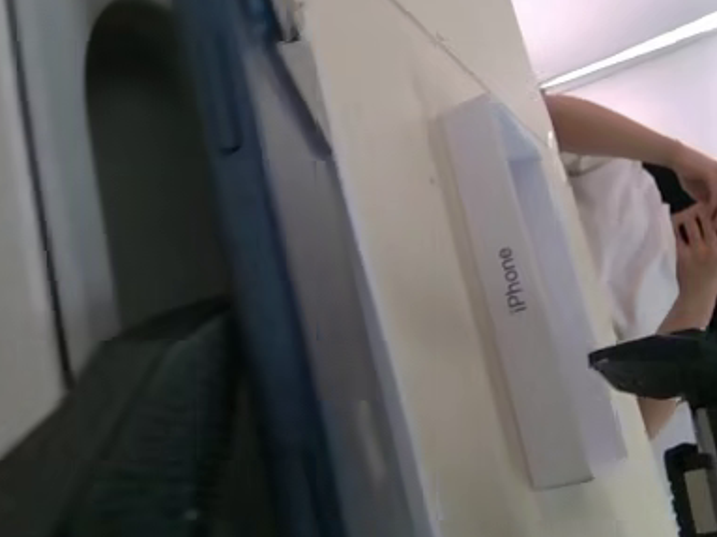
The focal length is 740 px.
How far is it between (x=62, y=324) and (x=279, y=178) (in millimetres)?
33

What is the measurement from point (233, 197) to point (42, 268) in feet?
0.087

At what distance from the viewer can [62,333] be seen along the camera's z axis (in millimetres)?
96

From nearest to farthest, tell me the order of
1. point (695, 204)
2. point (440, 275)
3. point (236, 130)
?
point (236, 130)
point (440, 275)
point (695, 204)

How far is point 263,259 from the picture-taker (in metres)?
0.090

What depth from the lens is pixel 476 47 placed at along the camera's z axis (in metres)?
0.525

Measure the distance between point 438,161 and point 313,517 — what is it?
0.287 m

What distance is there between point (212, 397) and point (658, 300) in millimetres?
1014

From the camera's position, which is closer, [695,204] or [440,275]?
[440,275]

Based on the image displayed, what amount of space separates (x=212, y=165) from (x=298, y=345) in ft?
0.080

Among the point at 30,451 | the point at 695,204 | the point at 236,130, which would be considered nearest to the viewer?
the point at 30,451

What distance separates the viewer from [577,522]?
389mm

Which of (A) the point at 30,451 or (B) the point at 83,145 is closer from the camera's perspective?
(A) the point at 30,451

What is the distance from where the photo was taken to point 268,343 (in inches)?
3.48

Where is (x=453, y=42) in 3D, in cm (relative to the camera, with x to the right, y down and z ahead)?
(6.2, -14.8, 47.3)

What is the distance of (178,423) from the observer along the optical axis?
75 millimetres

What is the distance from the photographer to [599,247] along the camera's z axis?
1.007m

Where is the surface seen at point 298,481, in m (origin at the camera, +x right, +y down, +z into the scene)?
(-0.007, 0.025, 0.087)

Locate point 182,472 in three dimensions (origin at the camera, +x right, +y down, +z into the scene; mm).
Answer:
(-18, 21, 76)

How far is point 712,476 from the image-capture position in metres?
0.217

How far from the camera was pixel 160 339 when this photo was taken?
7.8cm
